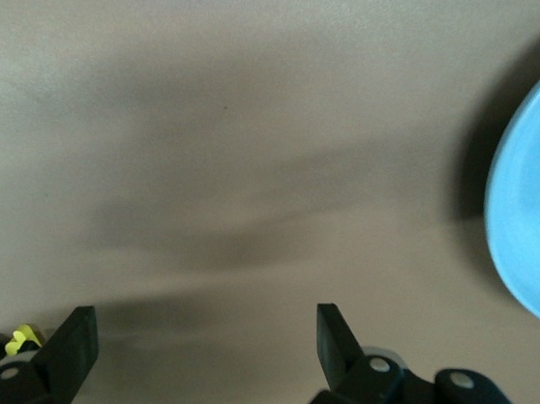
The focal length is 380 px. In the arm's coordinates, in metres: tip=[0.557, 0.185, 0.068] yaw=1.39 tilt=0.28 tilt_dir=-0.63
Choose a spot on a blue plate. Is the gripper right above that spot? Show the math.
Blue plate: at (513, 187)
Spot straight below the gripper: (228, 228)
Error right in the picture: about 0.154 m
Error up in the picture: about 0.035 m
Picture right, in the arm's axes = (cos(yaw), sin(yaw)) = (cos(1.39), sin(1.39)) = (0.180, 0.984)
Picture up, in the arm's axes = (-sin(yaw), cos(yaw)) = (-0.984, 0.180)
Move = error right * picture right + error up * picture up = 0.154 * (0.180, 0.984) + 0.035 * (-0.984, 0.180) = (-0.007, 0.158) m
Goal = tip + move = (0.557, 0.185) + (-0.007, 0.158) = (0.550, 0.343) m
Distance to move = sqrt((-0.007)^2 + 0.158^2) = 0.158 m
Lined up (within 0.02 m)? 0.158 >= 0.02, so no
